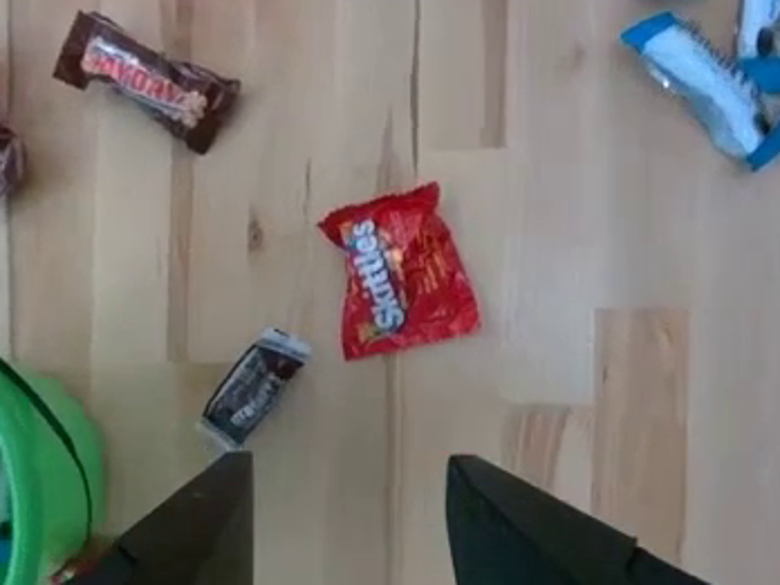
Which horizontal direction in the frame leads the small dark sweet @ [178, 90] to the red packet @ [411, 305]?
Right.
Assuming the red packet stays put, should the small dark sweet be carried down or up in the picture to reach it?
Down.
